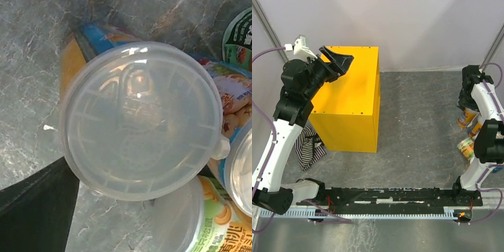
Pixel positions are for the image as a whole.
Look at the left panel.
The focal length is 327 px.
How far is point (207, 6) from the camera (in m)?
0.262
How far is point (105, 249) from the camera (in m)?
0.321
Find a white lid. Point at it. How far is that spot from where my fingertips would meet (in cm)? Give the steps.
Where the fingertips would meet: at (165, 165), depth ≈ 14.9 cm
White lid: at (142, 121), depth ≈ 12.9 cm
Ahead = object depth - fingertip depth = 12.9 - 14.9 = -2.0 cm
Right of the fingertips ≈ -0.9 cm
Down from the fingertips ≈ -2.0 cm
Distance = √(ahead² + right² + down²) = √((-2.0)² + (-0.9)² + (-2.0)²) = 3.0 cm
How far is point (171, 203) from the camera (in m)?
0.282
